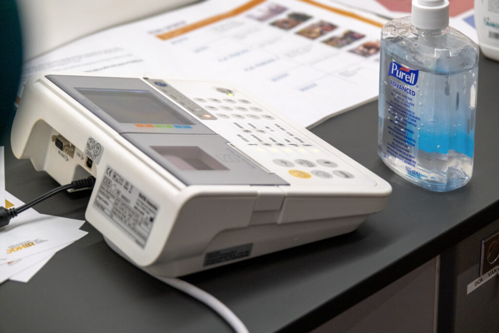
Prompt: please estimate depth for the warning label at pixel <126, 205>
[inches]
Response: 27.9 inches from the camera.

Prompt: What is the distance between the camera and the medical device at pixel <190, 169> in inches?
Response: That's 27.7 inches.

Prompt: Distance from the spot at <218, 227> to the warning label at pixel <126, 205> in inches?
Response: I'd say 3.1 inches.

Prompt: Work out how far the bottle label at pixel <400, 114> is from the camera's viewpoint. [inches]
Response: It's 32.7 inches away.

Prompt: Of the two, the spot at <116, 66> and the spot at <480, 219>, which one is farther back?
Response: That's the spot at <116, 66>.

Prompt: Can you tell how far the spot at <218, 227> is from the camera in inches?
Response: It's 27.3 inches away.

Prompt: If I drew a straight line from the bottle label at pixel <400, 114> to the medical device at pixel <190, 169>, how long would it be in inches?
Response: Roughly 9.4 inches.

